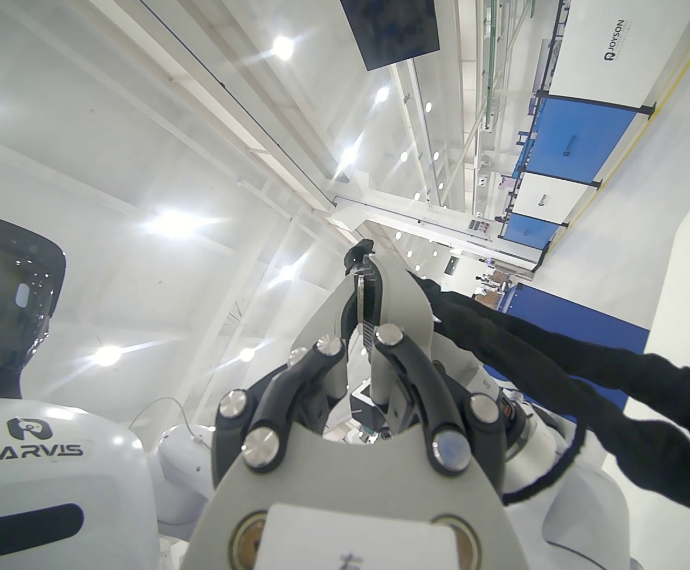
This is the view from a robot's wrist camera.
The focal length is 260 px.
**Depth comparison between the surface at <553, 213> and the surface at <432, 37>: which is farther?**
surface at <553, 213>

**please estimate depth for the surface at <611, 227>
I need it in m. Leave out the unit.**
2.60

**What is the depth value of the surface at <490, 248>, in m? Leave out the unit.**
5.14

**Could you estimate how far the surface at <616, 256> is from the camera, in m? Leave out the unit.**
2.26

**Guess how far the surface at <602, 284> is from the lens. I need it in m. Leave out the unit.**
2.32

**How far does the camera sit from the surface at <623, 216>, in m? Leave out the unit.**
2.39

